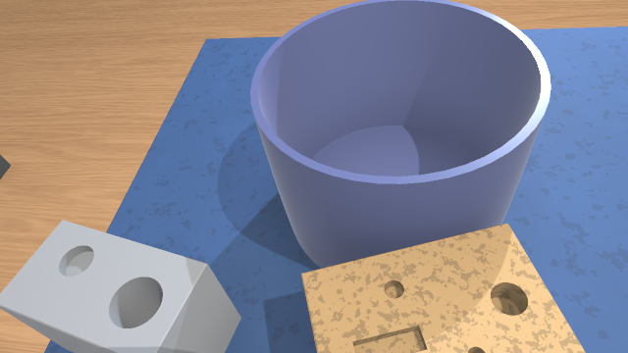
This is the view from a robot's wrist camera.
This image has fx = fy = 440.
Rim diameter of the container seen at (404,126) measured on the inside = 11.5cm
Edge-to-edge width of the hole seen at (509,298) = 1.2cm
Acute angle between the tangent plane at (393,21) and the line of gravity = 0°
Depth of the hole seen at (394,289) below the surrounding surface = 0.5cm
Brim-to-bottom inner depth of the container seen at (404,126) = 8.5cm
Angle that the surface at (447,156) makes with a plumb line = 90°
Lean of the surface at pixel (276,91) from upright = 0°
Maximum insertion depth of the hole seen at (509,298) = 1.2cm
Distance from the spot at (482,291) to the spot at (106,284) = 14.3cm
